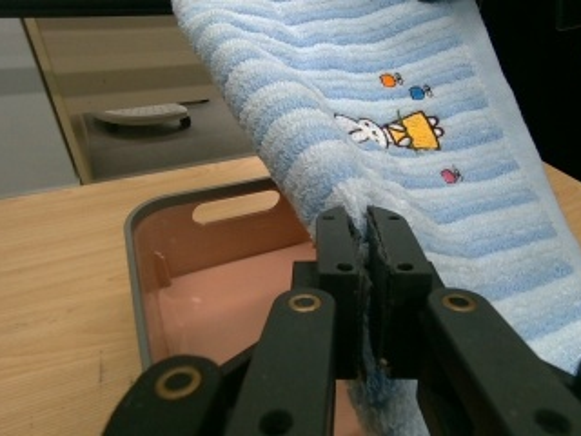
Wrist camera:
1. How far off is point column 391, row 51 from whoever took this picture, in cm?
About 20.1 cm from the camera.
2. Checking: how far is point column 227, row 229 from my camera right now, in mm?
About 385 mm.
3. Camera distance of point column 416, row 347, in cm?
That's 8.0 cm.
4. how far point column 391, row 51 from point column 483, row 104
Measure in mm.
Best guess: 55 mm.
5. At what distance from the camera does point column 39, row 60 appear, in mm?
Depth: 1190 mm.
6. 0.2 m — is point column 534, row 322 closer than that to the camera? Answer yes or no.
Yes
